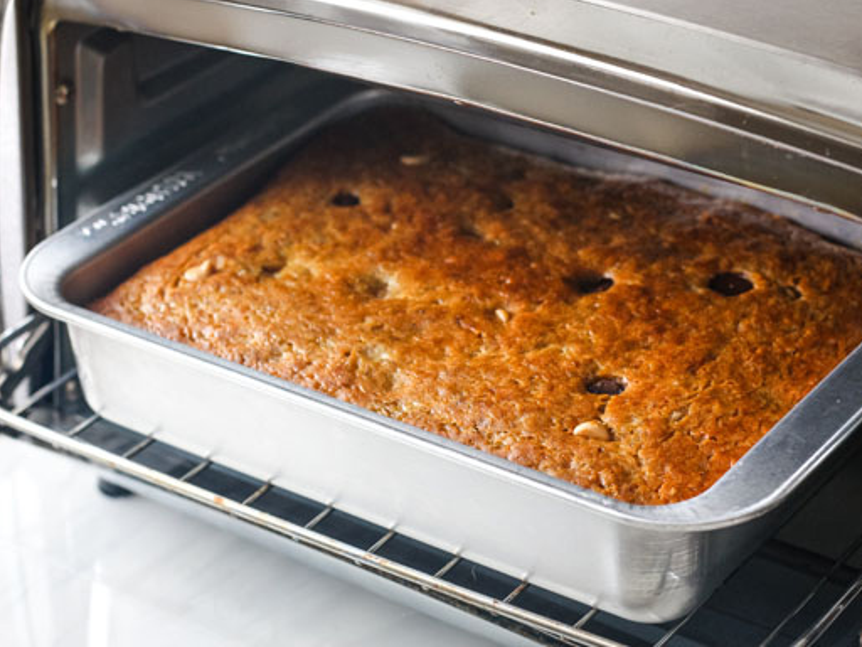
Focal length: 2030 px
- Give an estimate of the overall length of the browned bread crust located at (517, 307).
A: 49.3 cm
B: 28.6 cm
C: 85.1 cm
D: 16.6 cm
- B: 28.6 cm
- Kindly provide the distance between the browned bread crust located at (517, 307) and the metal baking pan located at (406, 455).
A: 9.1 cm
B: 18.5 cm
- A: 9.1 cm
